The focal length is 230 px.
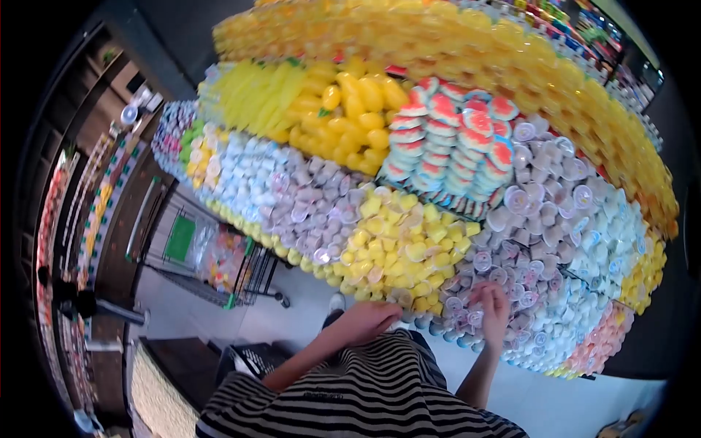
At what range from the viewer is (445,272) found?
1.801ft

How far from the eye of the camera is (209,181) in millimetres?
700

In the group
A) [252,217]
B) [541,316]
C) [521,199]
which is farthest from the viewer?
[252,217]

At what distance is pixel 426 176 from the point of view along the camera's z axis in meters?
0.44

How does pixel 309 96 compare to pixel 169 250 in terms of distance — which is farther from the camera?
pixel 169 250

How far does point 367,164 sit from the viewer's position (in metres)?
0.52

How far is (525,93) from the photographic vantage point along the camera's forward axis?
35.5cm

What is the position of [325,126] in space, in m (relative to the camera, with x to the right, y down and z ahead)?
(-0.080, -0.243, 0.493)

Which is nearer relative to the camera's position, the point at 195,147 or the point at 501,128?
the point at 501,128

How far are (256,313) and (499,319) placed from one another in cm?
160.1

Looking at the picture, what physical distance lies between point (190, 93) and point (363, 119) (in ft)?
3.48

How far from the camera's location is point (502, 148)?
371 mm

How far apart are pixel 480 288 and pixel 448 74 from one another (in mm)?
492

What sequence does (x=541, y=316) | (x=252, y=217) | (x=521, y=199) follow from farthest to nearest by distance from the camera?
(x=252, y=217) > (x=541, y=316) > (x=521, y=199)

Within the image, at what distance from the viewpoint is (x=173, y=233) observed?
1018 mm

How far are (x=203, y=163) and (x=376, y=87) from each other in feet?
2.33

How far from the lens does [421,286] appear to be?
56.0 centimetres

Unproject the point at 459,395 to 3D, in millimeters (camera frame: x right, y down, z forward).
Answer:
(233, 382, 371)

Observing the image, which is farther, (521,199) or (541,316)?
(541,316)

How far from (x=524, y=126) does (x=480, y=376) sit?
556 millimetres

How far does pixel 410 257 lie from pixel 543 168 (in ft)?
1.25

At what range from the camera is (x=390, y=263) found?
1.907 ft

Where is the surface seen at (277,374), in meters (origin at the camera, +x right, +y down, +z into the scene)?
(-0.171, 0.306, 0.378)
